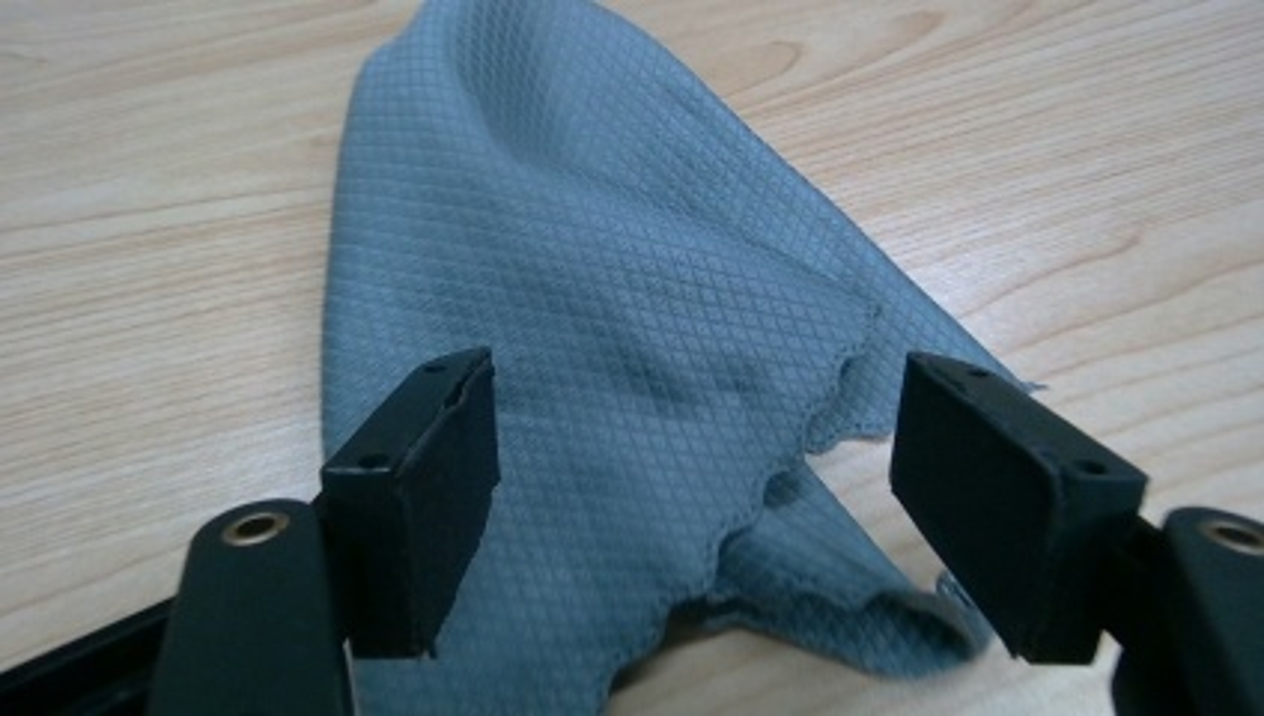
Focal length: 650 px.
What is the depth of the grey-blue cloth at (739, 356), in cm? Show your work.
True size ~ 13.8 cm
Edge pixels: (326, 356), (988, 356)
Apparent size = 988 - 326 = 662 px
Distance from the camera = focal length * true size / apparent size = 650 * 13.8 / 662 = 13.5 cm
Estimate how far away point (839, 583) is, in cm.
11.3
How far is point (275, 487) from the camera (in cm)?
12.6
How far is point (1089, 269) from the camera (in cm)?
15.7
